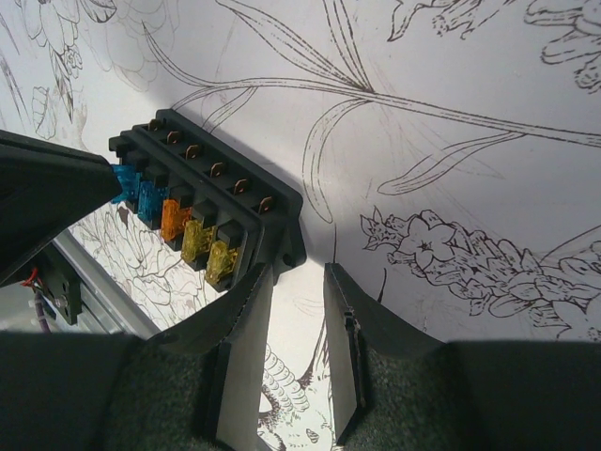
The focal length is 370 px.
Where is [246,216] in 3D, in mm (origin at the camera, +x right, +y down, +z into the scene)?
(-22, -4, 146)

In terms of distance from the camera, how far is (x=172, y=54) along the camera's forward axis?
177 mm

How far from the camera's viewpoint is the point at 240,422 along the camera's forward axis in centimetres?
8.0

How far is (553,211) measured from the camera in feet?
0.327

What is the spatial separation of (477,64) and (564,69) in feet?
0.068

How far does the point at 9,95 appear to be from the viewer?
0.327 m

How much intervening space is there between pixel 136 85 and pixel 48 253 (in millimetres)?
241

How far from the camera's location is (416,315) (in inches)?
5.33

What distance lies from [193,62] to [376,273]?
0.412ft

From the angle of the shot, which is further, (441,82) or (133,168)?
(133,168)

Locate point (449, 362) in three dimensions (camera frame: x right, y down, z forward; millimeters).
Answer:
(14, 13, 35)

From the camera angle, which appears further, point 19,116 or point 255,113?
point 19,116

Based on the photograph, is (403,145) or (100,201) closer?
(403,145)

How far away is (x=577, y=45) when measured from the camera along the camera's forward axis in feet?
0.286

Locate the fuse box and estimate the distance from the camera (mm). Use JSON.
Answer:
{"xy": [211, 211], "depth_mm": 147}

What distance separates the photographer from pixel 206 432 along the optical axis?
0.062 meters

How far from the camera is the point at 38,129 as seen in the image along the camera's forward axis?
308 millimetres

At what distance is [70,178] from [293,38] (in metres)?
0.100
